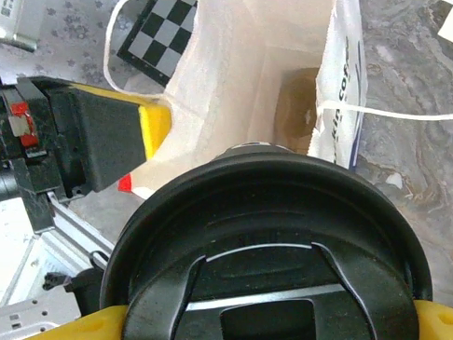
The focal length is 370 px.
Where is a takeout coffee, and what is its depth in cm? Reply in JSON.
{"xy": [268, 308], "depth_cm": 7.9}
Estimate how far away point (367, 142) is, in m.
0.49
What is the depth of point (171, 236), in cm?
8.3
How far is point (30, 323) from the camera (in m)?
0.40
